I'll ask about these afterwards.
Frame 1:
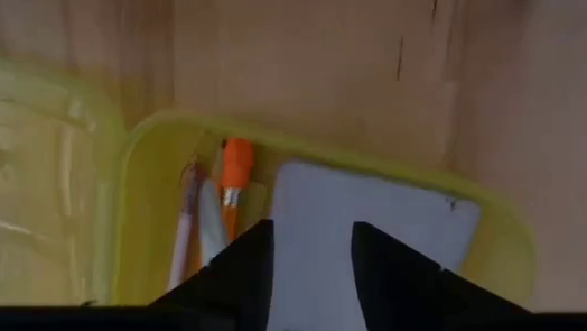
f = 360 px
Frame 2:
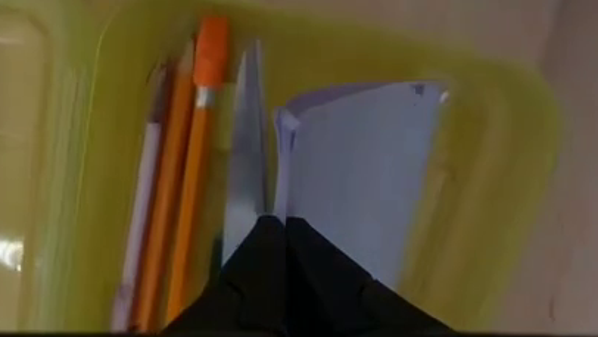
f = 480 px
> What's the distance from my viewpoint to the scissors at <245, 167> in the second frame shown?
17 centimeters
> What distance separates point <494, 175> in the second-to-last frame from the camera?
14 centimeters
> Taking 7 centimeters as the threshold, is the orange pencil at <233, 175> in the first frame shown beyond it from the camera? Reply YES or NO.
YES
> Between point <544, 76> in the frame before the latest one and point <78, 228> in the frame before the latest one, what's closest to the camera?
point <544, 76> in the frame before the latest one
